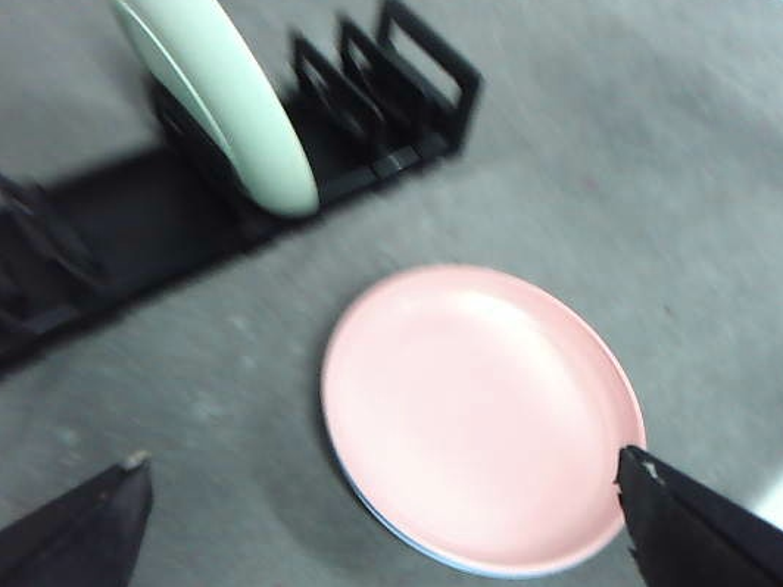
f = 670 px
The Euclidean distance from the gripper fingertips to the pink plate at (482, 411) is 32.2 cm.
